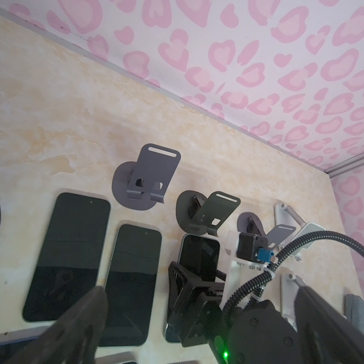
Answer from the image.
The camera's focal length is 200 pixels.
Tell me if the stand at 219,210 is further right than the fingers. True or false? true
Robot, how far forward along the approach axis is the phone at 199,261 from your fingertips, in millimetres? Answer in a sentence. In the gripper's forward direction, the gap from the tips to the phone at 199,261 measures 196 millimetres.
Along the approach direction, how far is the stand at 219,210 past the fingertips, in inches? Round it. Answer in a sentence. The gripper's remaining advance to be level with the stand at 219,210 is 9 inches.
